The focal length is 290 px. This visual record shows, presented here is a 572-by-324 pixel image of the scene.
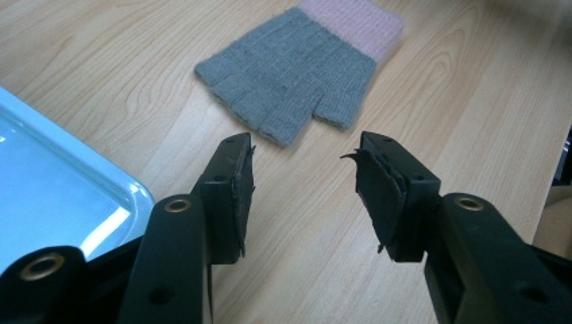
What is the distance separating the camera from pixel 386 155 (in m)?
0.091

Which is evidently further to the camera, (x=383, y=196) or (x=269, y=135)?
(x=269, y=135)

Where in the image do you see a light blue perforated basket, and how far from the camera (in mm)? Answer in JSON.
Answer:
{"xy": [68, 203], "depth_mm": 173}

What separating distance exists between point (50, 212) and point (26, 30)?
14.6 cm

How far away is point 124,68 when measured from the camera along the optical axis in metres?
0.213

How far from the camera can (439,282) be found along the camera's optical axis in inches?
2.79

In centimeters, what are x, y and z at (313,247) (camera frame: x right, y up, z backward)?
(1.7, -5.3, -18.2)

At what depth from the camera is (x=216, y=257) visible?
0.281 ft

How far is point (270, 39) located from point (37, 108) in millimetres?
170

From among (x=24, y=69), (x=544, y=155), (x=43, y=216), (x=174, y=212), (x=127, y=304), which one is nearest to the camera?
(x=127, y=304)

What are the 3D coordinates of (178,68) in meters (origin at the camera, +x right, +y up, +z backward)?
(-0.080, 0.070, -0.219)

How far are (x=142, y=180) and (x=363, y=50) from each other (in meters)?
0.194

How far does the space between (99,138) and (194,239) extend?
0.166 meters

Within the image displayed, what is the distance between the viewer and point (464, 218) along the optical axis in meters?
0.067

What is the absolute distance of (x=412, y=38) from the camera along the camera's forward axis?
25.9 cm

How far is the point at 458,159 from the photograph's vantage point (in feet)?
0.717

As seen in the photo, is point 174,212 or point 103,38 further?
point 103,38

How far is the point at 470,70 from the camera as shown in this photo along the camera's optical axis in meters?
0.252
